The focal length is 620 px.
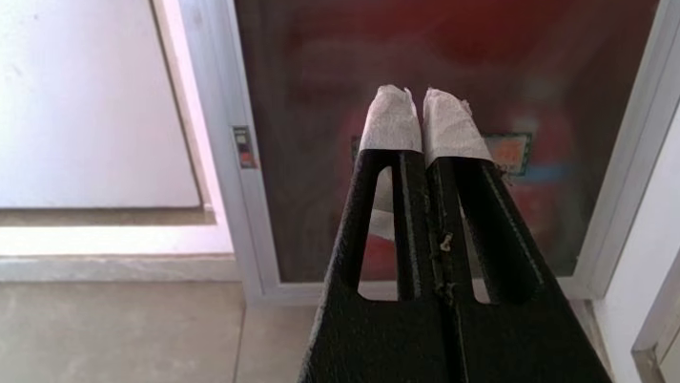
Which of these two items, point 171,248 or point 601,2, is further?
point 171,248

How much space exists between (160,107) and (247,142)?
0.329 meters

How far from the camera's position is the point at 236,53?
33.13 inches

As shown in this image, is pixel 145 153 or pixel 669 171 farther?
pixel 145 153

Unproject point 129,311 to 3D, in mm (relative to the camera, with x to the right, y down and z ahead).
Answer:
(-480, 271, 1458)

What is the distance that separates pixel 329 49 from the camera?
837mm

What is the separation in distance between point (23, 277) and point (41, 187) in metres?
0.276

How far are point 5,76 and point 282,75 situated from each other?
61.6 centimetres

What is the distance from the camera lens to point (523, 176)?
39.40 inches

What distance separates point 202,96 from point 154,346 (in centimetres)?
71.8

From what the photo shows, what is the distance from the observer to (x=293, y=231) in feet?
3.650

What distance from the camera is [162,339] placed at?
1408mm

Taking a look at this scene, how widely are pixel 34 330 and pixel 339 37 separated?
1.043 m

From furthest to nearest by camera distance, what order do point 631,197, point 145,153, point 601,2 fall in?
1. point 145,153
2. point 631,197
3. point 601,2

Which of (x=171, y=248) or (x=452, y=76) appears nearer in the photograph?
(x=452, y=76)

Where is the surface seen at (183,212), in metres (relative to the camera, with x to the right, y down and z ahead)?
(-0.348, 0.044, 1.405)

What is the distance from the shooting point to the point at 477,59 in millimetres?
841

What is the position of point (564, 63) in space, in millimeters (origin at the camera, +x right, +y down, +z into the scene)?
(316, -180, 841)

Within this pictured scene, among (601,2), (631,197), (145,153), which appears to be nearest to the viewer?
(601,2)

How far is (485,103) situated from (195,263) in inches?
33.46

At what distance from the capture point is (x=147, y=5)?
40.78 inches

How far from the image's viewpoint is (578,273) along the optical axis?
46.42 inches

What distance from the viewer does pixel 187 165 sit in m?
1.312
